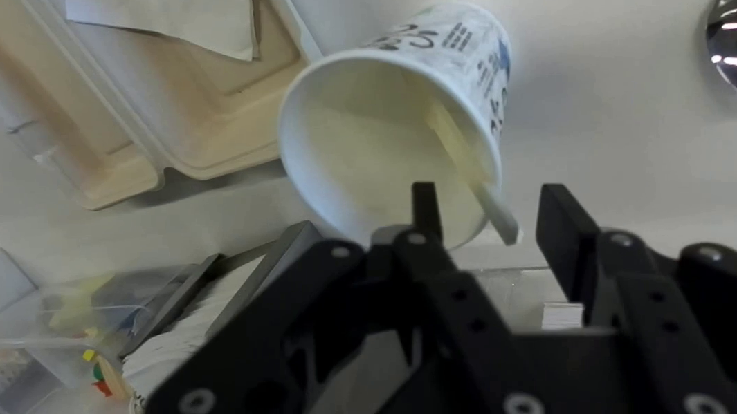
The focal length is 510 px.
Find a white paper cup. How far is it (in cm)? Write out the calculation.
Pixel: (459, 48)
Edges: (279, 135), (502, 123)
Size in pixels = sqrt((502 - 279)^2 + (135 - 123)^2) = 223 px
True size: about 8.6 cm
Depth = focal length * true size / size in pixels = 510 * 8.6 / 223 = 19.7 cm
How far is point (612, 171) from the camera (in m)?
0.283
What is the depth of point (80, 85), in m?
0.394
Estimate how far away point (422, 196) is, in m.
0.155
